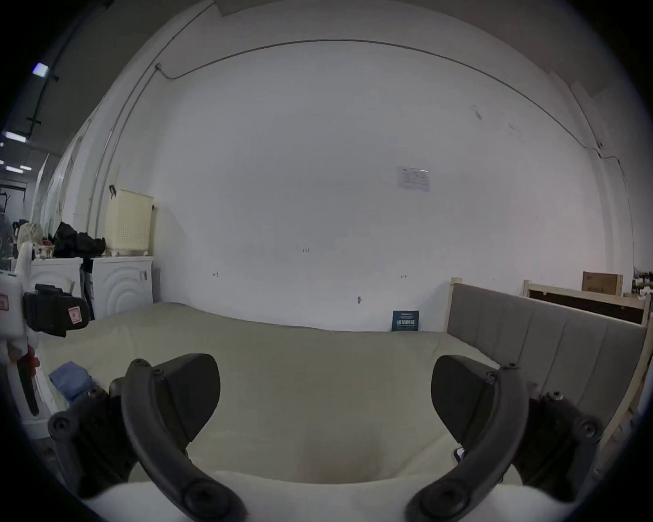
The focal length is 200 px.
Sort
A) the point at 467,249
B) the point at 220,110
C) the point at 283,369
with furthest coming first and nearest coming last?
the point at 220,110 → the point at 467,249 → the point at 283,369

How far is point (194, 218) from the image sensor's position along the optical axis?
1.275m

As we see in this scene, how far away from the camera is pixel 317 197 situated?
1.211 meters

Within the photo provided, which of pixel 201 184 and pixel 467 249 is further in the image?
pixel 201 184

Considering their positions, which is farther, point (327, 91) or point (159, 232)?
point (159, 232)

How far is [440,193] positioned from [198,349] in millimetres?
1638

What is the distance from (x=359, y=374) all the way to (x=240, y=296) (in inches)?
36.90

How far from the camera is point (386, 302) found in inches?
46.52

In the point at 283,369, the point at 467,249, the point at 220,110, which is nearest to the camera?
the point at 283,369

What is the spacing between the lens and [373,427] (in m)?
0.378

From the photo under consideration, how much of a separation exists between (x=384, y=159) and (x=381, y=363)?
3.942ft

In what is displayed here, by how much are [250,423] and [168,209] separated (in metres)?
1.713

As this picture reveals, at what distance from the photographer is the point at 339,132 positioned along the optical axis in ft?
3.919

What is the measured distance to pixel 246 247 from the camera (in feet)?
4.078

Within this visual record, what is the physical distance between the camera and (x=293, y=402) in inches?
18.61

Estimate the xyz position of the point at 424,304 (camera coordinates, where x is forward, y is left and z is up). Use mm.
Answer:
(1162, -638, -283)

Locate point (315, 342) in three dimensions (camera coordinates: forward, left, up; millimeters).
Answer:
(933, 56, -409)

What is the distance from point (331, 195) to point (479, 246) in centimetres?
110.4

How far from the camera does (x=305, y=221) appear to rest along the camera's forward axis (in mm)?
1216

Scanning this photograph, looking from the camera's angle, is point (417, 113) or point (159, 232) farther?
point (159, 232)

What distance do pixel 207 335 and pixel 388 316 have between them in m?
1.045

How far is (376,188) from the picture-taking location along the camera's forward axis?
3.889 ft

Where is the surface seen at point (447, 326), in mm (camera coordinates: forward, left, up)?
(1052, -765, -412)
